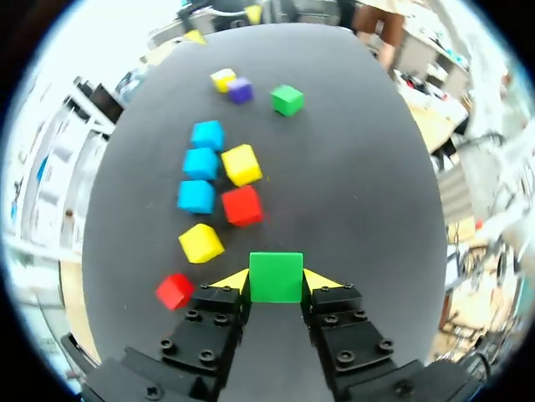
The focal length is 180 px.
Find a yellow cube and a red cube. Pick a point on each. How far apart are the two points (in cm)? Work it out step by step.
Yellow cube: pixel (240, 162), depth ≈ 18.1 cm
Red cube: pixel (242, 205), depth ≈ 17.0 cm
Difference in the image plane ≈ 4.6 cm
Depth difference = 18.1 - 17.0 = 1.1 cm
Total distance = sqrt(difference in the image plane^2 + depth difference^2) = sqrt(4.6^2 + 1.1^2) = 4.7 cm
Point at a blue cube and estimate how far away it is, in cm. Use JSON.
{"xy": [196, 193], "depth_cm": 17.6}
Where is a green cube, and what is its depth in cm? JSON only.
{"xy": [276, 272], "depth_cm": 9.5}
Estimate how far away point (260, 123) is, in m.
0.23
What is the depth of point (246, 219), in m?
0.17
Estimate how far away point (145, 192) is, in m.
0.22
